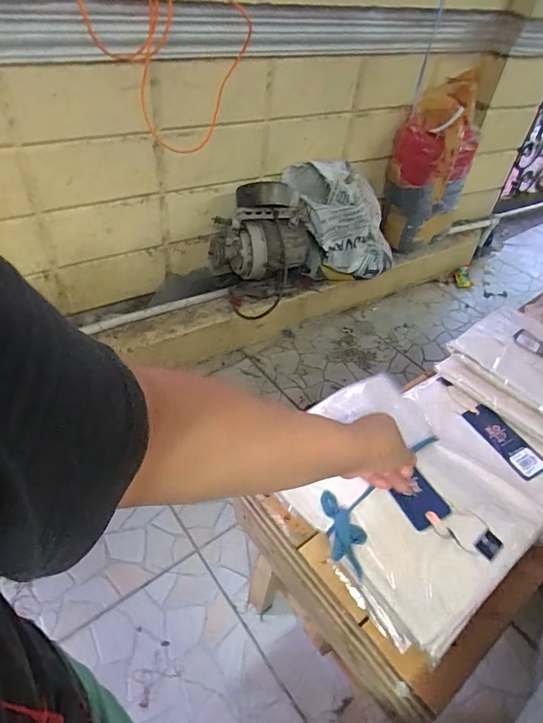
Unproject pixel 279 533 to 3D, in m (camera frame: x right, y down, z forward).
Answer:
(0.010, 0.205, 0.532)

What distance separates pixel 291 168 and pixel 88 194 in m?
0.557

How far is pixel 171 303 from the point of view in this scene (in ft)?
4.289

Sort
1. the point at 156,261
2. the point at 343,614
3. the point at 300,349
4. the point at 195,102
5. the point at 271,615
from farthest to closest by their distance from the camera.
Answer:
the point at 300,349 → the point at 156,261 → the point at 195,102 → the point at 271,615 → the point at 343,614

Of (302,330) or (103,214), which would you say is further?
(302,330)

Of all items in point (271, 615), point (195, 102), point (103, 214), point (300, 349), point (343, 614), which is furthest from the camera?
point (300, 349)

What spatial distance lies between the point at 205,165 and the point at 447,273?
1.094 metres

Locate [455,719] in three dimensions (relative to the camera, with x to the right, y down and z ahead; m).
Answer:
(0.321, 0.626, 0.776)

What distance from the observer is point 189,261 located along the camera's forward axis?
4.378ft

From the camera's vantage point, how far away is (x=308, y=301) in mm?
1430

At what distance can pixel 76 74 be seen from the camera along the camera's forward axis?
0.887 meters

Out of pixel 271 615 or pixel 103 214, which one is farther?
pixel 103 214

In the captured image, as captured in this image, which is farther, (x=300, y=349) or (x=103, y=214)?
(x=300, y=349)

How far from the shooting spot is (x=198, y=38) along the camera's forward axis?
2.973ft

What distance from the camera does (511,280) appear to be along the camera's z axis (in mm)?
1792

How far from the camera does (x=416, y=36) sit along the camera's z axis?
3.817ft

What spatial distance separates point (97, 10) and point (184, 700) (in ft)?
3.974

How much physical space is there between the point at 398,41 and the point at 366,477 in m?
1.208

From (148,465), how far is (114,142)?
966mm

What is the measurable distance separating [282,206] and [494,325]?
2.297ft

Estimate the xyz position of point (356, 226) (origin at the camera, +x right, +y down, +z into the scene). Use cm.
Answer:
(24.3, -38.6, 127.3)

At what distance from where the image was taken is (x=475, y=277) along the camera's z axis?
5.882ft

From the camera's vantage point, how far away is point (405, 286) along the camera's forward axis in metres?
1.651
